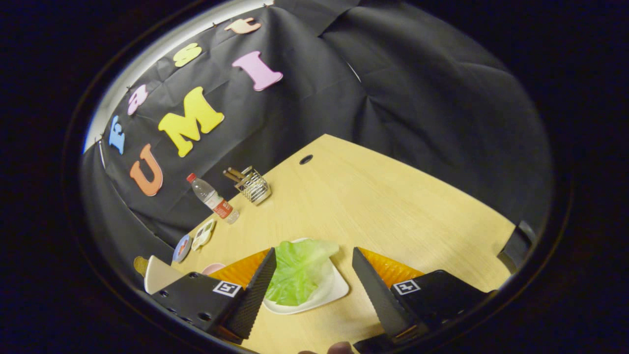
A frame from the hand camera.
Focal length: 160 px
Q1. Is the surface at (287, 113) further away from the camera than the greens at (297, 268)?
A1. yes

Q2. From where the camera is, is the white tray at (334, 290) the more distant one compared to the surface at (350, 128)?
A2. no

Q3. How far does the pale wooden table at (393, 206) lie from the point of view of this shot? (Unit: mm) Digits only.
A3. 218

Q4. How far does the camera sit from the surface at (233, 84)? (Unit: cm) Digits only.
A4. 58.0

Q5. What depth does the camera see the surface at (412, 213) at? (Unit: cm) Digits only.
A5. 18.9

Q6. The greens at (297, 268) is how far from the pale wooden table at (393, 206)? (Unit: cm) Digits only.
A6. 17.0

